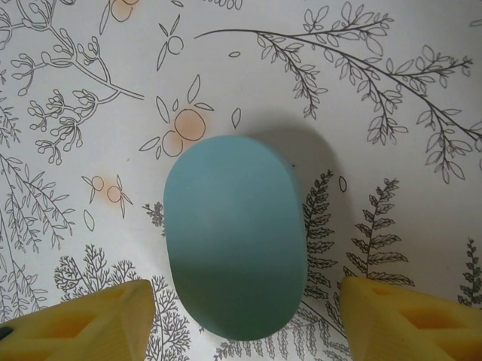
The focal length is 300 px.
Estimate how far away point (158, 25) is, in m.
0.110
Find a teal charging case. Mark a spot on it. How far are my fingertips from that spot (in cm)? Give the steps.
Where the fingertips would meet: at (246, 292), depth ≈ 9.3 cm
Teal charging case: at (235, 237), depth ≈ 8.1 cm
Forward = object depth - fingertip depth = 8.1 - 9.3 = -1.2 cm
Right of the fingertips ≈ -0.3 cm
Down from the fingertips ≈ -2.0 cm
Total distance = sqrt(forward^2 + right^2 + down^2) = sqrt((-1.2)^2 + (-0.3)^2 + (-2.0)^2) = 2.4 cm
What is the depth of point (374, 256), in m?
0.095
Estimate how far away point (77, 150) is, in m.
0.124
